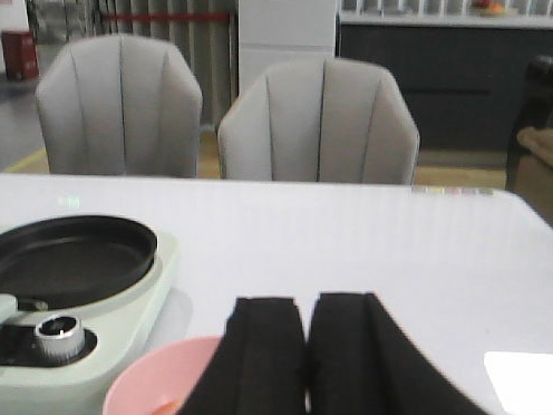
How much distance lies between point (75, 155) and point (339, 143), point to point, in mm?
About 886 mm, straight-line.
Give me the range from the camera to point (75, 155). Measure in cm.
I'd estimate 176.4 cm.
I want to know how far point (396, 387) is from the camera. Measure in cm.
That's 7.8 cm.
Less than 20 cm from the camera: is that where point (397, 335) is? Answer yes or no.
Yes.
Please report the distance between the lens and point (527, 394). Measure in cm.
Maybe 46.7 cm.
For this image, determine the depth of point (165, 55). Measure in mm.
About 1789 mm.
